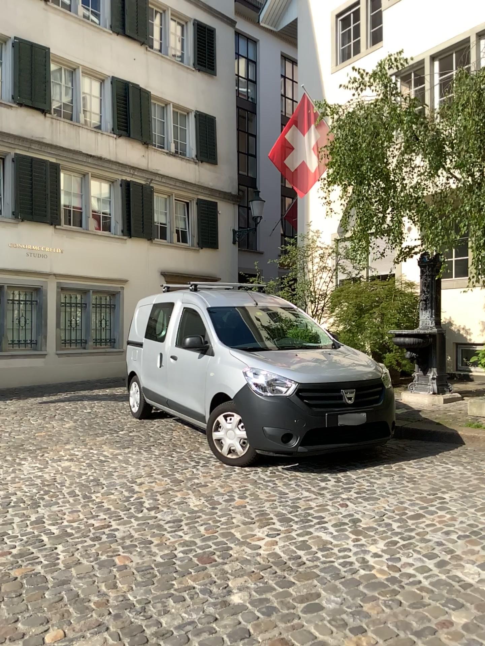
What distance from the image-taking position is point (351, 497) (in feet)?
13.0

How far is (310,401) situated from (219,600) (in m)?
2.49

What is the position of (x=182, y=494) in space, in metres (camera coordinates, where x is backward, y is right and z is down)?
(-4.11, -0.47, 1.33)

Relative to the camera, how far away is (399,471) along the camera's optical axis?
452 centimetres

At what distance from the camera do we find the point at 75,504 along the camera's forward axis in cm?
386

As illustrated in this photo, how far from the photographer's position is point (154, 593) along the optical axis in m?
2.69

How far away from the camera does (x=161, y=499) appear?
400 centimetres

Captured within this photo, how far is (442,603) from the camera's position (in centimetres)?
250

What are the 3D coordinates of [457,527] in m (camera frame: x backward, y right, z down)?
(-3.34, 1.33, 1.28)

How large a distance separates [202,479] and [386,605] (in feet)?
7.30

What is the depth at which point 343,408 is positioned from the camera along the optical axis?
4.98 metres

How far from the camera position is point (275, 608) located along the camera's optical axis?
98.7 inches

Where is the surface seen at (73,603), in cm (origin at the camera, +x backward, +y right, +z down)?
(-261, -83, 137)

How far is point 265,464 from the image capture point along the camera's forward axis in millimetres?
4910

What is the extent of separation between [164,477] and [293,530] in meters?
1.52
